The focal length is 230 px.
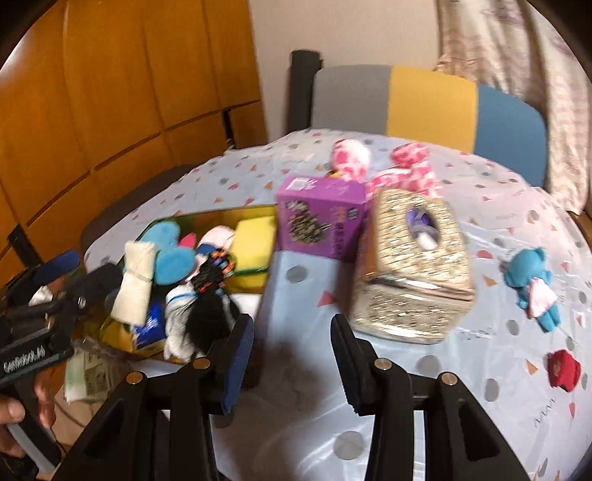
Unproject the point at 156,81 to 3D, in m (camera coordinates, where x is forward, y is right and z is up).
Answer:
(0.723, -0.625, 0.745)

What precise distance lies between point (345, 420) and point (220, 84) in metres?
1.45

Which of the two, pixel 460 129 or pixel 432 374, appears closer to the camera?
pixel 432 374

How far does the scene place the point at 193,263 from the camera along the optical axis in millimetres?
278

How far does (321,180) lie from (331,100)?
853 millimetres

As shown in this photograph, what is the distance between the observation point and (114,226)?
1.776 ft

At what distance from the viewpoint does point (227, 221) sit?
0.41 metres

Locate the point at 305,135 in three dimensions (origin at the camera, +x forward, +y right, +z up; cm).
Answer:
(87.1, 4.1, 42.6)

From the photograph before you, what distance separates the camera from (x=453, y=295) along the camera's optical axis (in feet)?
0.55

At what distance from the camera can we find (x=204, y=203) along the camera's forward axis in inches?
21.25

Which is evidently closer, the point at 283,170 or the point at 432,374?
the point at 432,374

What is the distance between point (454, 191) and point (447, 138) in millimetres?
396

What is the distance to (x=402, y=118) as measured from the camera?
0.79m

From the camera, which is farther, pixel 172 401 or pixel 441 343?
pixel 441 343

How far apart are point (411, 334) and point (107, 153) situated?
1.11m

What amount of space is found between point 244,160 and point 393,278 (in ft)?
2.22

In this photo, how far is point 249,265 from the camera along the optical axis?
30.7 centimetres

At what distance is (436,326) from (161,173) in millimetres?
1055

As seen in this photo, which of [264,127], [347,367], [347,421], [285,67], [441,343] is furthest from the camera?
[264,127]

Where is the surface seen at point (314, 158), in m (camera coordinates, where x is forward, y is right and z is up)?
(0.647, 0.055, 0.240)

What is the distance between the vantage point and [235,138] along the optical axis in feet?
4.14

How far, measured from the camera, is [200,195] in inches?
22.77

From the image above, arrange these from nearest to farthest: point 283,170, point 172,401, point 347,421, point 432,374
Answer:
1. point 172,401
2. point 347,421
3. point 432,374
4. point 283,170
